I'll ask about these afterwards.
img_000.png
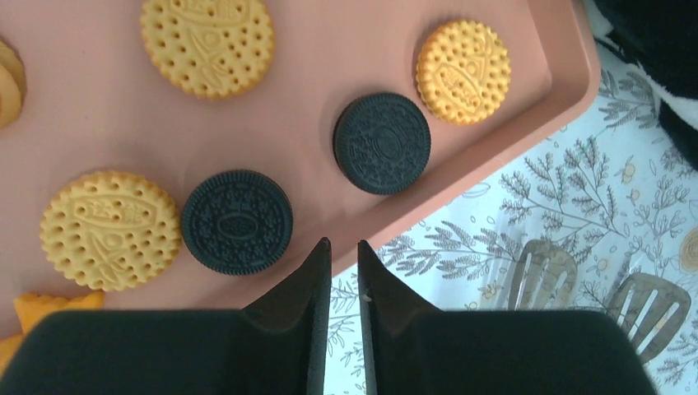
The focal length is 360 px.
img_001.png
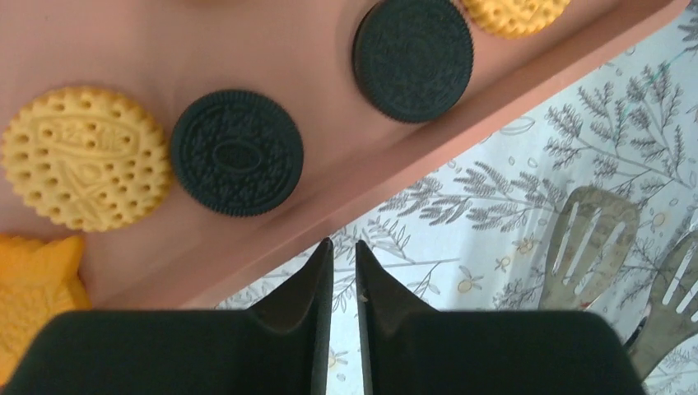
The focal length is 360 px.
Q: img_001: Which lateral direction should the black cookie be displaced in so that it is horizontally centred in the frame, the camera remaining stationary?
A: Right.
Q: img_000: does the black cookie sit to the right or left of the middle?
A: Left.
